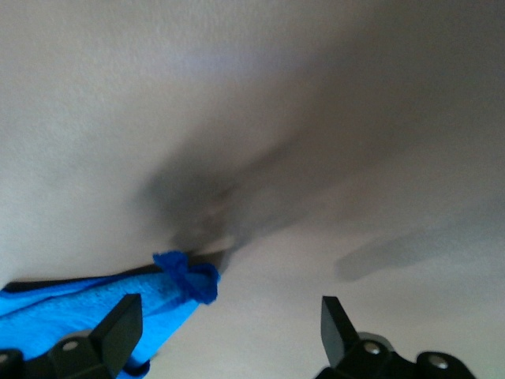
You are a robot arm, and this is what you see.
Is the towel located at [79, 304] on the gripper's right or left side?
Pretty sure it's left.

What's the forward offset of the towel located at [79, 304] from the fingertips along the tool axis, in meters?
About 0.04 m.

